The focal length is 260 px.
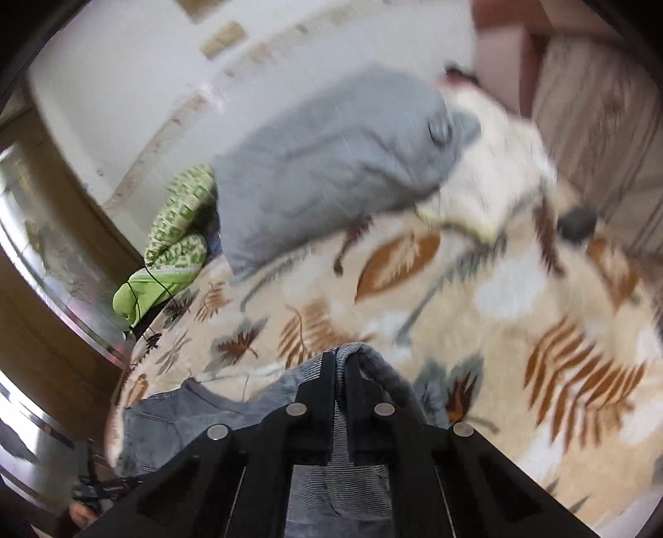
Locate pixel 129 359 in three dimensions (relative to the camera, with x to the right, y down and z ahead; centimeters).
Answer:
(-70.4, 22.9, 63.3)

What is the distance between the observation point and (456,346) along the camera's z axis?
25.8 centimetres

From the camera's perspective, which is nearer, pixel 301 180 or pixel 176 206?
pixel 301 180

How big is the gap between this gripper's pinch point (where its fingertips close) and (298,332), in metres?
0.276

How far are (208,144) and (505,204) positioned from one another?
1.025m

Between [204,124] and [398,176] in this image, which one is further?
[204,124]

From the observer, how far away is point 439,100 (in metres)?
0.376

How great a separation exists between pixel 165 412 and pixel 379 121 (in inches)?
26.77

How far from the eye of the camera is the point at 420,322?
0.281 meters

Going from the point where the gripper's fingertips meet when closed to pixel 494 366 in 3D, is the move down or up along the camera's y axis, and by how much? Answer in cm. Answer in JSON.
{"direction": "down", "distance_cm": 4.0}

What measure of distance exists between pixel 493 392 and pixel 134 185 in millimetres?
1519

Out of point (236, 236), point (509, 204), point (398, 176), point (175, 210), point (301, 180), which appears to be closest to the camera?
point (509, 204)

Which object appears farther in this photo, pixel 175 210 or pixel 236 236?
pixel 175 210

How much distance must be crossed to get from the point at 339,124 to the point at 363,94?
9.9 centimetres

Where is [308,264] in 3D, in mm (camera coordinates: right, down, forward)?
(-56, -57, 515)

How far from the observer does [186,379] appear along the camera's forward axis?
0.429 meters

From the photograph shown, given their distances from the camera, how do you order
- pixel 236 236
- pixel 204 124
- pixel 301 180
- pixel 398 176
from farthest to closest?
pixel 204 124
pixel 236 236
pixel 301 180
pixel 398 176

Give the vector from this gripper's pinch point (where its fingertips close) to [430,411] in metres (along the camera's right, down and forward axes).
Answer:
(0.092, 0.081, 0.090)

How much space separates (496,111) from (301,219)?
0.493 metres

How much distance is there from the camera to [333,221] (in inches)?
19.84

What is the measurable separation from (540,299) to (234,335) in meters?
0.512

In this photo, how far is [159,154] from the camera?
808 millimetres

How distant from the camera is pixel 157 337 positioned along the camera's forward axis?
657 mm

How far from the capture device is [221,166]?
624mm

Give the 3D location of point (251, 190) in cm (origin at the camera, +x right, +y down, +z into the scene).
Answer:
(-20.7, -24.9, 56.1)

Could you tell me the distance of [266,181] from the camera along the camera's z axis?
53.6 centimetres

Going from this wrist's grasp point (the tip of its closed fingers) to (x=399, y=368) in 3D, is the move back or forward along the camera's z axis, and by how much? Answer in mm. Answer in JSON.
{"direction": "forward", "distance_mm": 130}
